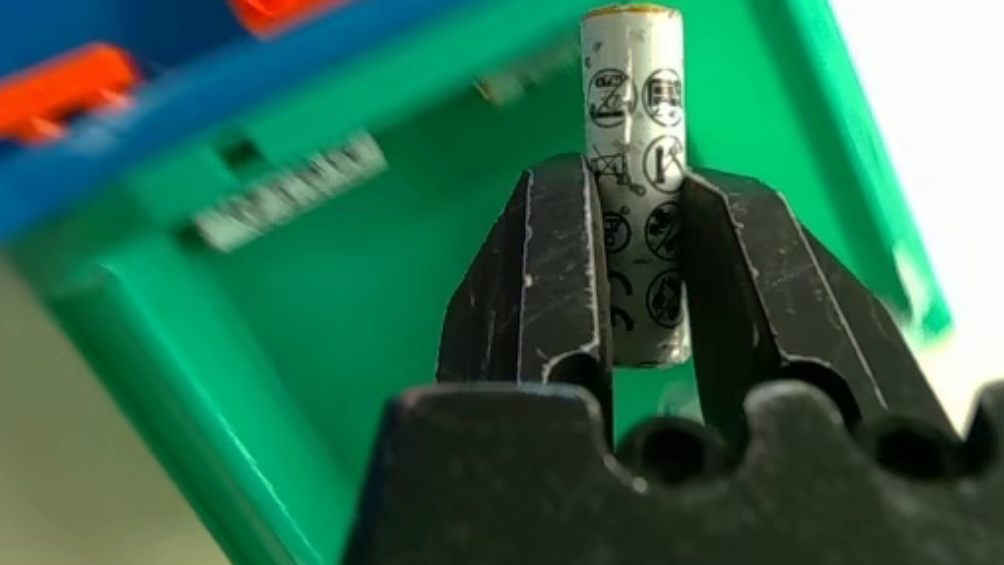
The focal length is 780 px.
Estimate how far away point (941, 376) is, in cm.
23.1
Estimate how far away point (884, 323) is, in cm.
7.0
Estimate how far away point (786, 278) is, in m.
0.073
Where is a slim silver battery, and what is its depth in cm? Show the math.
Location: (630, 42)
Edges: (631, 4), (641, 364)
Apparent span = √((641 − 631)² + (364 − 4)²) = 360 px
Physical span ≈ 4.8 cm
Distance = focal length × physical span ÷ apparent span = 780 × 4.8 ÷ 360 = 10.4 cm
